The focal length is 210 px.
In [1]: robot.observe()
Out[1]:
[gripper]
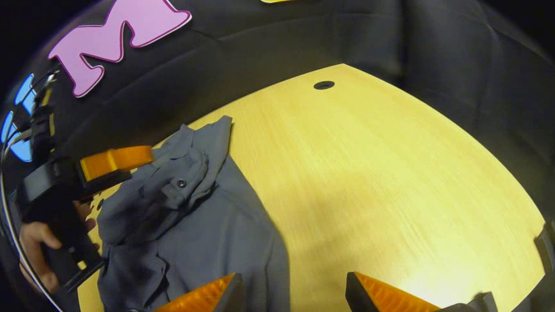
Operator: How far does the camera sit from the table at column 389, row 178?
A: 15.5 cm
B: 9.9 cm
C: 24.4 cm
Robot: C
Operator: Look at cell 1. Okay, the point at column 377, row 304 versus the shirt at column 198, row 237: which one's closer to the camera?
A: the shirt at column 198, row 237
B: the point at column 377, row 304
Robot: B
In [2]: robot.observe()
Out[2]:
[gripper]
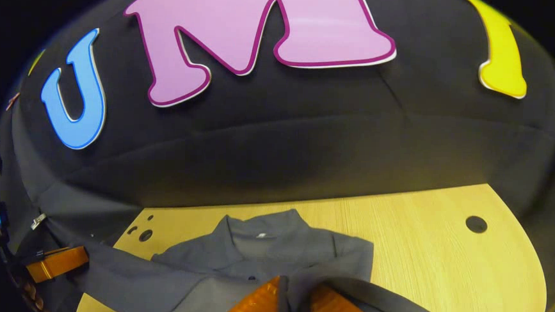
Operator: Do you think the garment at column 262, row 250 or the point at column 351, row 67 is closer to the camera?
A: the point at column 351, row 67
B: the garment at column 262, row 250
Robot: A
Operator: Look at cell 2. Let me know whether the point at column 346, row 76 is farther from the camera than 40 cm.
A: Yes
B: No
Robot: B
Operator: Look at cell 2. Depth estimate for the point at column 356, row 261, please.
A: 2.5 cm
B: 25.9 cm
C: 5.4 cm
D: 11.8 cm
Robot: B
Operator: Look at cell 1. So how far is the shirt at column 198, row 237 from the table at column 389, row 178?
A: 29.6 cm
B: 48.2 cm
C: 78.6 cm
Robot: A
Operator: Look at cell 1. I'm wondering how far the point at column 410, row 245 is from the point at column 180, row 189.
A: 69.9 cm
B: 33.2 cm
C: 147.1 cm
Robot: B
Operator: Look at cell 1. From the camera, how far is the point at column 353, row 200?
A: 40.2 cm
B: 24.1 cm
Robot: B
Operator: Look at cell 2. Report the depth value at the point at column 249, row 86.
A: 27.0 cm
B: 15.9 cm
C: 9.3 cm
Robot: A
